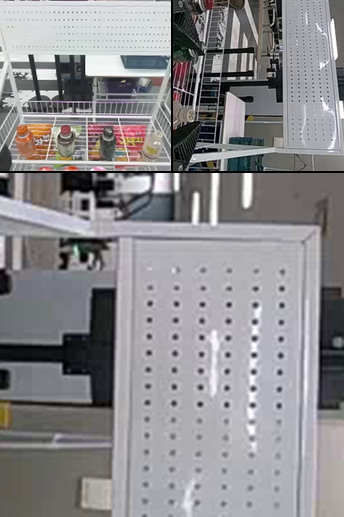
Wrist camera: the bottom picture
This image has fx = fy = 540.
**Question:** What's the camera's distance to the spot at (76, 341)?
A) 4.7 ft
B) 15.0 ft
C) 2.6 ft
D) 8.4 ft
**Answer:** A

**Question:** Which is closest to the camera between the spot at (327, 204) and the spot at (290, 358)?
A) the spot at (290, 358)
B) the spot at (327, 204)
**Answer:** A

**Question:** How far is the spot at (327, 204) from the spot at (18, 401)?
A) 9.3 ft
B) 5.7 ft
**Answer:** A

